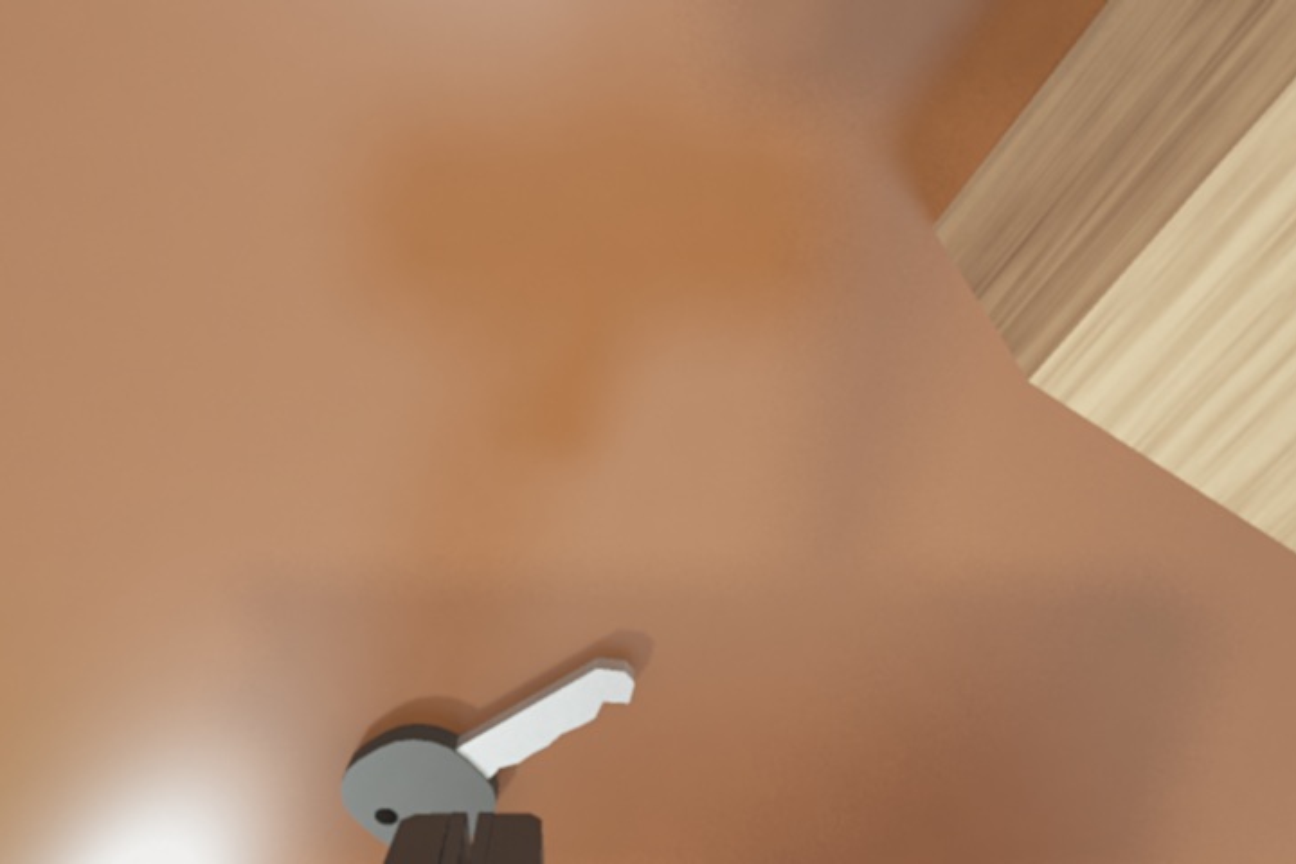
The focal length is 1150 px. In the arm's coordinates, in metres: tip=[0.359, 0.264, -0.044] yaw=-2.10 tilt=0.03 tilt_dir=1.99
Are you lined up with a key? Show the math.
Key: pixel (472, 758)
Spot straight below the gripper: (520, 595)
Offset right in the picture ≈ -0.008 m
Offset up in the picture ≈ -0.029 m
Picture right, in the arm's axes = (cos(yaw), sin(yaw)) = (cos(-2.10), sin(-2.10)) = (-0.505, -0.863)
Picture up, in the arm's axes = (-sin(yaw), cos(yaw)) = (0.863, -0.505)
Move = offset right * picture right + offset up * picture up = -0.008 * (-0.505, -0.863) + (-0.029) * (0.863, -0.505) = (-0.021, 0.022) m
New position = tip + move = (0.359, 0.264) + (-0.021, 0.022) = (0.338, 0.286) m
Length of the move = sqrt((-0.021)^2 + 0.022^2) = 0.030 m
Lined up (within 0.02 m)? 0.030 >= 0.02, so no
